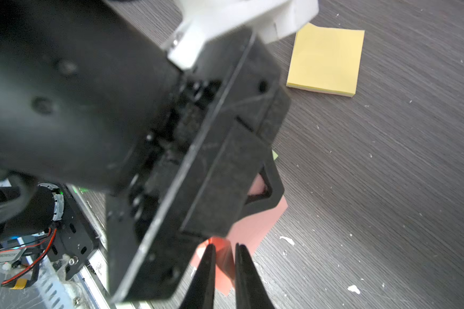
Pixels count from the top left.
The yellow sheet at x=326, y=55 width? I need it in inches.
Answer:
about 2.9 in
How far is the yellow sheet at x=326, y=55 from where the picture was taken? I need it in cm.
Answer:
about 21.1 cm
